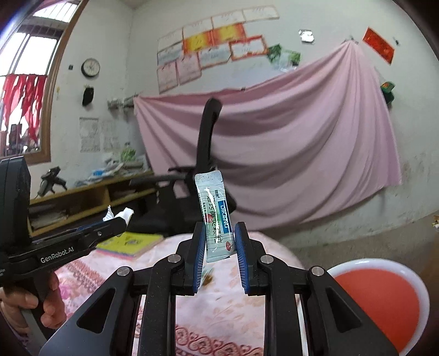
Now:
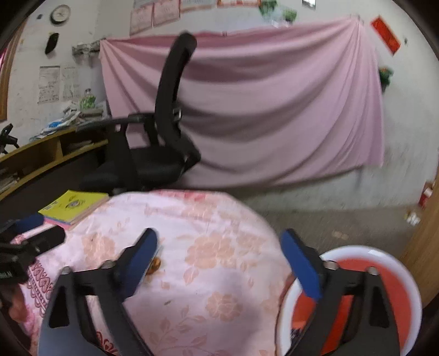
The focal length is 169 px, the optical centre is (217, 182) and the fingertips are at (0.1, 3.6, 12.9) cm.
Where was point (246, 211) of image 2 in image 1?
[274, 243]
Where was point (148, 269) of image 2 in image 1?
[204, 281]
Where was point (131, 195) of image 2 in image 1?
[184, 236]
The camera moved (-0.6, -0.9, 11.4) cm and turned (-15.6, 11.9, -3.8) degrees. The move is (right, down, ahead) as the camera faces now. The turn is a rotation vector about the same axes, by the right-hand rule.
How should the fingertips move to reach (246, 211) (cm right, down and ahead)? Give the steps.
In image 1: (274, 243)
Lens distortion: too large to triangulate
Estimated depth ≈ 30.0 cm
Right of the camera ≈ 5.2 cm
Down from the camera ≈ 5.3 cm
From the fingertips = (right, down, depth) - fingertips = (5.2, 5.3, 30.0) - (0.1, 3.6, 12.9) = (5.1, 1.7, 17.1) cm
If I closed now, would that point be between the fingertips? no
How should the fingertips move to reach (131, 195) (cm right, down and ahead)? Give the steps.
In image 1: (184, 236)
Lens distortion: too large to triangulate
Estimated depth ≈ 31.4 cm
Right of the camera ≈ -17.8 cm
Down from the camera ≈ 2.7 cm
From the fingertips = (right, down, depth) - fingertips = (-17.8, 2.7, 31.4) - (0.1, 3.6, 12.9) = (-17.9, -0.9, 18.5) cm
If I closed now, would that point be between the fingertips? no
